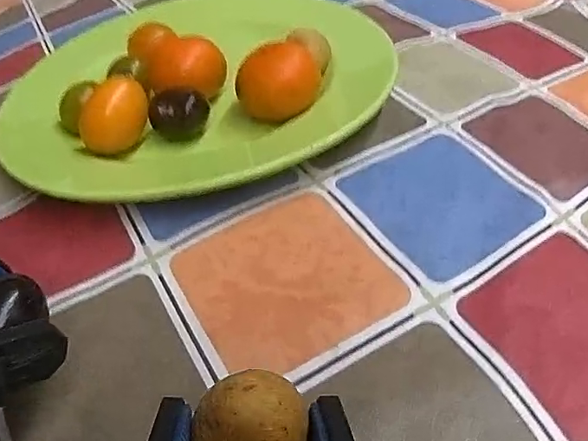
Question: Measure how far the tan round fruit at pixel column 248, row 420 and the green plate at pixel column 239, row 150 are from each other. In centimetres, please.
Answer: about 13.7 cm

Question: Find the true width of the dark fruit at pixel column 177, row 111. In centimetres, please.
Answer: about 2.7 cm

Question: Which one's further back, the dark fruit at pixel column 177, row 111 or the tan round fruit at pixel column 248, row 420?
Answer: the dark fruit

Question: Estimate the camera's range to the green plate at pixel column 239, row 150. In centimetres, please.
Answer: about 21.8 cm

